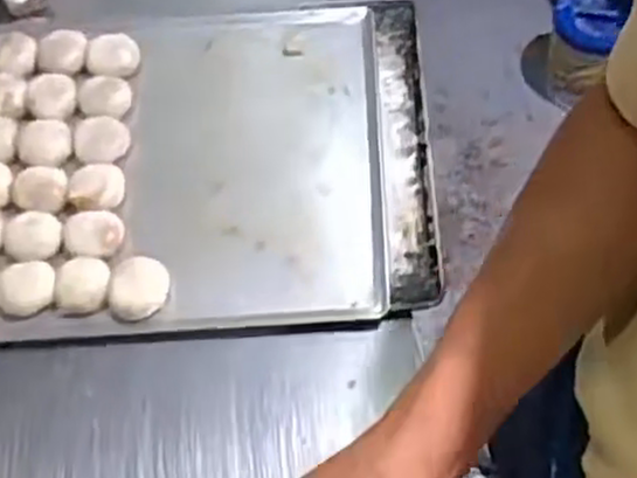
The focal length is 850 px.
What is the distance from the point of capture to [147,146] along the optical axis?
2.694 ft

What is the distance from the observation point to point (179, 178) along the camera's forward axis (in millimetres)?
798

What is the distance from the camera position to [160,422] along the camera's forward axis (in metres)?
0.747

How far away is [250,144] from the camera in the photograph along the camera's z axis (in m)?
0.811

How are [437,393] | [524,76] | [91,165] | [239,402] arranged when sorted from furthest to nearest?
[524,76]
[91,165]
[239,402]
[437,393]

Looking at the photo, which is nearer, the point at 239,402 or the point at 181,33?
the point at 239,402

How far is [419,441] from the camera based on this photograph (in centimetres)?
40.1

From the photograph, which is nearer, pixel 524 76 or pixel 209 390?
pixel 209 390

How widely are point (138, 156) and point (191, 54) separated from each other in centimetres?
12.4

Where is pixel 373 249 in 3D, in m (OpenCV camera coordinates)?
(0.050, 0.009, 0.768)

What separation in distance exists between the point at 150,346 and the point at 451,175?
117.2 cm

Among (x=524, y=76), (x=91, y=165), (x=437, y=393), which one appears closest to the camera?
(x=437, y=393)

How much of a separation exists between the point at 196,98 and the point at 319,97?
0.119 meters

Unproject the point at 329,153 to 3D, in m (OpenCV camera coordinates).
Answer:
(0.011, -0.081, 0.808)

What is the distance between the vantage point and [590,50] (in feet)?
5.537

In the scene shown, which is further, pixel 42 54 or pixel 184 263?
pixel 42 54

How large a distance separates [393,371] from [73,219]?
0.320 metres

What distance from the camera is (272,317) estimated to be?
29.30 inches

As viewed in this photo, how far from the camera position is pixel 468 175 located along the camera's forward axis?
1811 mm

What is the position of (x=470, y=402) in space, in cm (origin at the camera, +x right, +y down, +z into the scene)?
(7.4, 7.9, 40.8)

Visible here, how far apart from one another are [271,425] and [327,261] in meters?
0.150

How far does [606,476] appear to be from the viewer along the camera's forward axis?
0.432 m

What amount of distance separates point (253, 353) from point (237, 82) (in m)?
0.277
